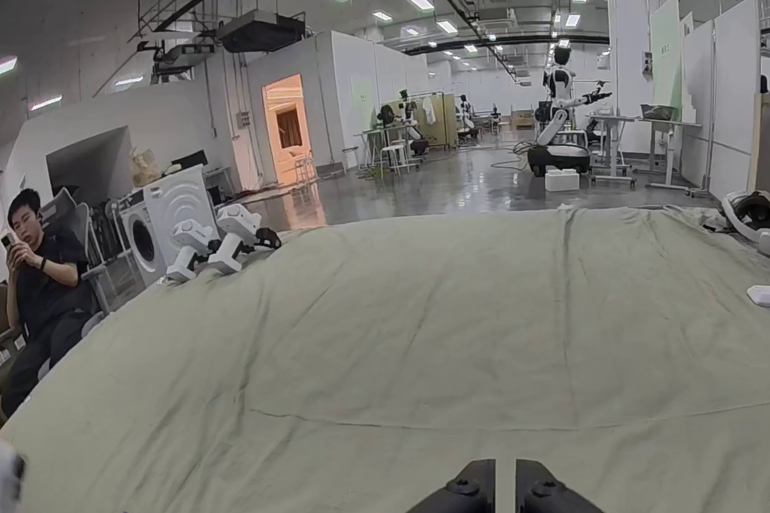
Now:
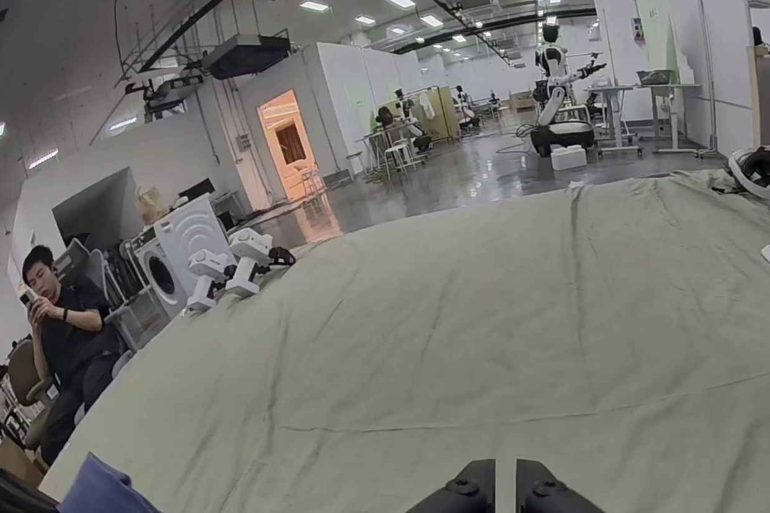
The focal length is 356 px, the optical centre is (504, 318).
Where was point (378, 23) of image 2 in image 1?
[394, 21]
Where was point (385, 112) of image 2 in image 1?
[387, 110]
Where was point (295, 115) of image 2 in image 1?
[298, 100]
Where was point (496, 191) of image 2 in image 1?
[484, 204]
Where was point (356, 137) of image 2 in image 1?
[355, 132]
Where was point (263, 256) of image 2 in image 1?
[250, 235]
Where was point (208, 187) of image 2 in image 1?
[202, 159]
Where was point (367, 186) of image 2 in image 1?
[358, 182]
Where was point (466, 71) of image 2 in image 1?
[472, 82]
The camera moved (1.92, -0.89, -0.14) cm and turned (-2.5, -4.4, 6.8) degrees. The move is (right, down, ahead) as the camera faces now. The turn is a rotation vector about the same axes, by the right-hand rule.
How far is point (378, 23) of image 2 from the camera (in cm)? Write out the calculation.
In image 1: (394, 21)
Lens distortion: too large to triangulate
Depth ~ 537.2 cm
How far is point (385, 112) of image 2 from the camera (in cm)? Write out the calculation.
In image 1: (387, 110)
Lens distortion: too large to triangulate
Depth ~ 551.3 cm
